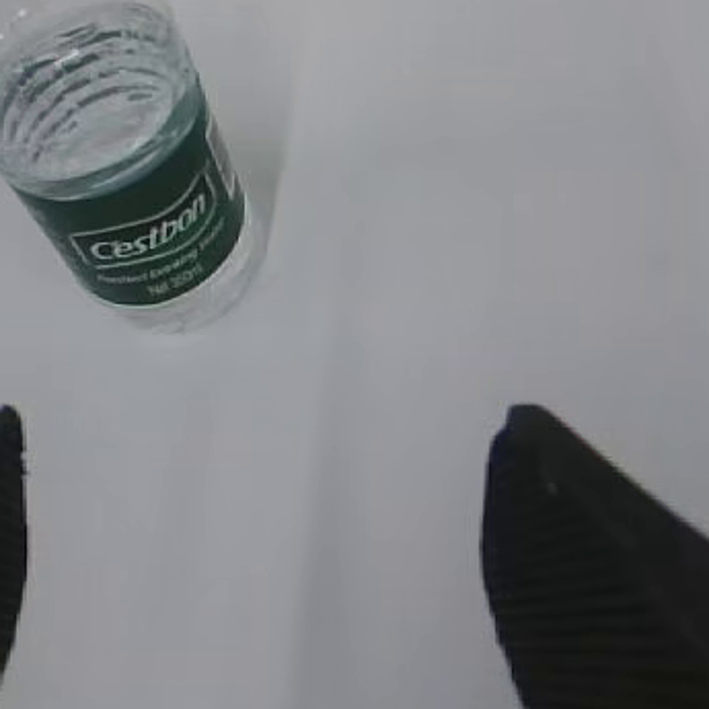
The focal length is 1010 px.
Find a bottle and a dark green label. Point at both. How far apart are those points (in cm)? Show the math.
Bottle: at (52, 38), depth ≈ 23.2 cm
Dark green label: at (142, 243), depth ≈ 27.4 cm
Gap in the image plane ≈ 5.0 cm
Depth gap = 27.4 - 23.2 = 4.2 cm
Total distance = sqrt(gap in the image plane^2 + depth gap^2) = sqrt(5.0^2 + 4.2^2) = 6.5 cm
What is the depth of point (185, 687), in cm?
26.1
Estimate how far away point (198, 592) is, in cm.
27.4
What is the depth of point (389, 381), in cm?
29.5
